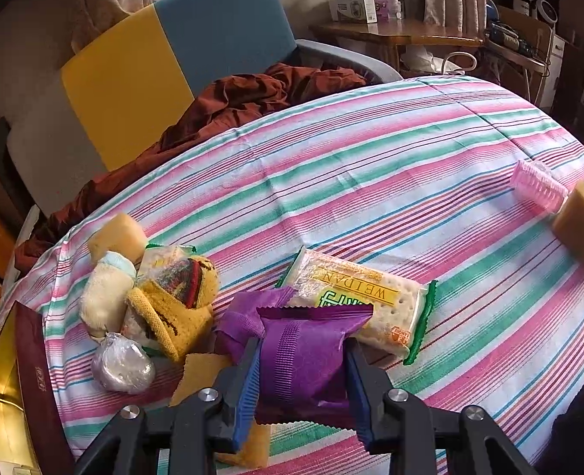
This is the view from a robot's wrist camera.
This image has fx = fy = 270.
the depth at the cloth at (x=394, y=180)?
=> Around 0.243 metres.
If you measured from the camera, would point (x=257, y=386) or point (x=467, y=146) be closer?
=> Point (x=257, y=386).
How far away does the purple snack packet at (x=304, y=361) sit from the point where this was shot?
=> Around 0.100 metres.
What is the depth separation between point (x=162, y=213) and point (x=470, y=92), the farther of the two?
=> Around 0.056 metres.
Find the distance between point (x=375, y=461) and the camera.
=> Around 0.108 metres.
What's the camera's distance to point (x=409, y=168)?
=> Around 0.249 metres.
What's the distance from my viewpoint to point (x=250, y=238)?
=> Around 0.237 metres.
